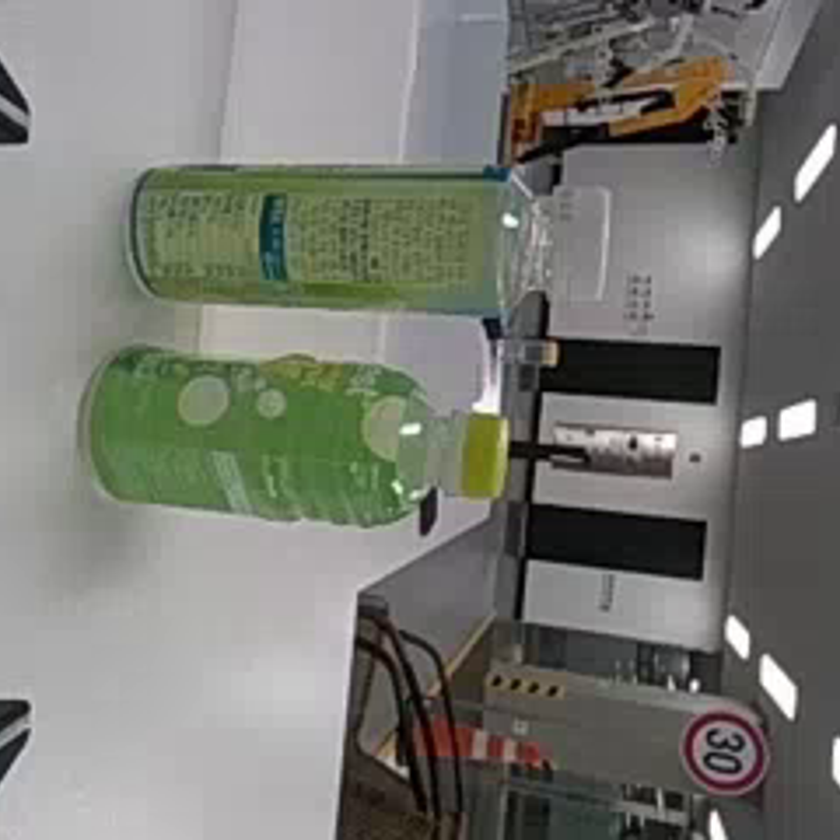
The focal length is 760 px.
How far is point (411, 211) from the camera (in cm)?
24.7
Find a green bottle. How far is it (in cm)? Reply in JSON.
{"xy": [295, 439], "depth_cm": 23.7}
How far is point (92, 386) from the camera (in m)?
0.264
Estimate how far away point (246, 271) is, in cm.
26.7
